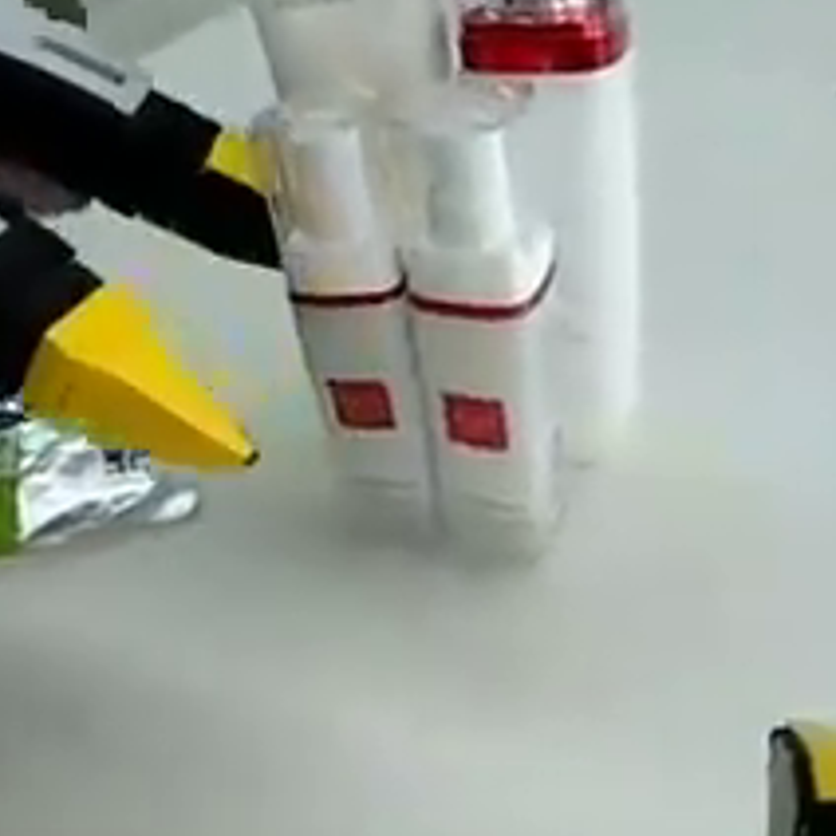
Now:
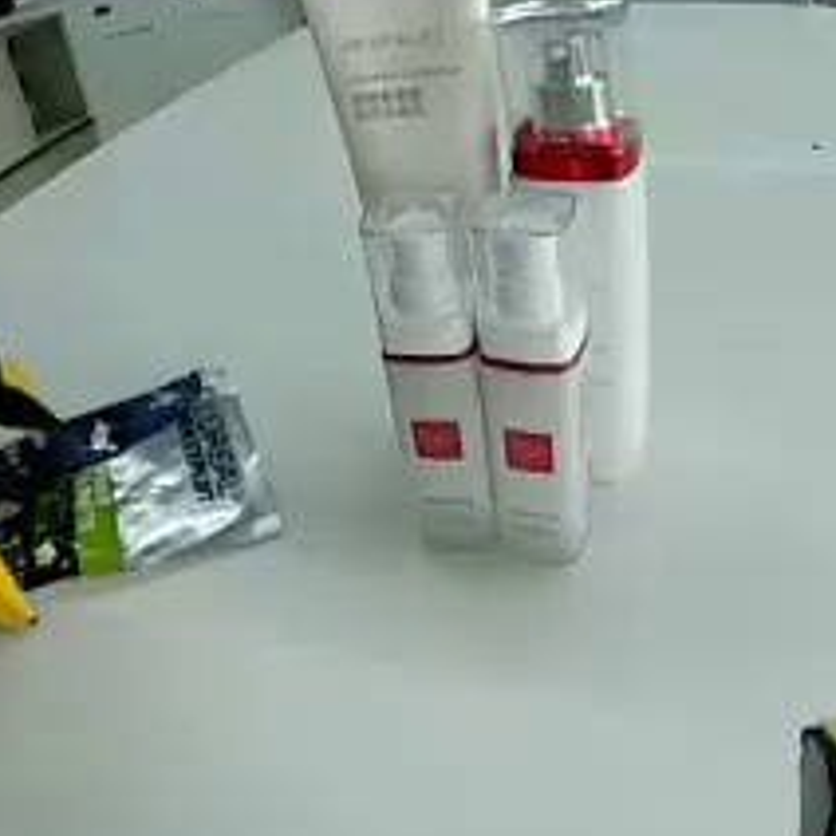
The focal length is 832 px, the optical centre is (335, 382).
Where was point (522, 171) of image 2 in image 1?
[472, 64]
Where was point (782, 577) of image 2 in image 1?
[801, 591]
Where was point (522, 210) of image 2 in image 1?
[460, 101]
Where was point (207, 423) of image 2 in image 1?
hidden
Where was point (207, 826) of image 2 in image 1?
out of view
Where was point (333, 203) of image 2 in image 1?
hidden
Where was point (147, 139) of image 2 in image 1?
hidden
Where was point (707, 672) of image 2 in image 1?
[700, 714]
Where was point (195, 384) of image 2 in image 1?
hidden
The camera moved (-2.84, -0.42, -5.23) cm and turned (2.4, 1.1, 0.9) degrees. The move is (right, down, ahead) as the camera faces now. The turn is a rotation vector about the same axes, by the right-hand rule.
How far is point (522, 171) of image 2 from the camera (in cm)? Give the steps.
Same point in image 1: (472, 64)
Lens distortion: too large to triangulate
Depth by eye ≈ 23.4 cm
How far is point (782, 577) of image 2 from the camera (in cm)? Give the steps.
Same point in image 1: (801, 591)
Lens distortion: too large to triangulate
Depth by eye ≈ 23.4 cm
